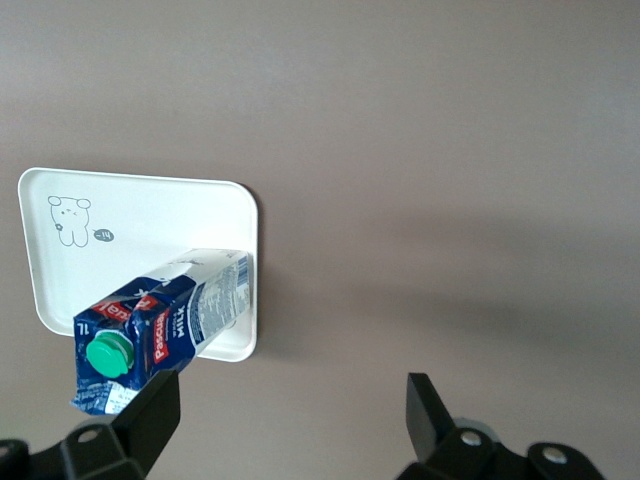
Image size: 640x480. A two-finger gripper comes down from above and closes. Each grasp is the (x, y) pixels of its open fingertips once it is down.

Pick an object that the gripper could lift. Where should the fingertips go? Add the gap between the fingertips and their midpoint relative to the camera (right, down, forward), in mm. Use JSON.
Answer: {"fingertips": [[93, 297], [140, 398]], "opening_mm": 89, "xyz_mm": [-160, 84, 300]}

